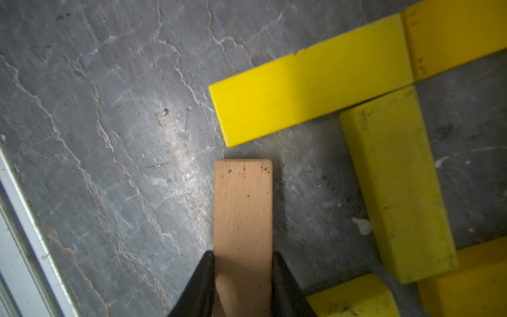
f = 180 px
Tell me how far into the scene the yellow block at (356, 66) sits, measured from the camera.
About 78 millimetres
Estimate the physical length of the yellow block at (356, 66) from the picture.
About 86 millimetres
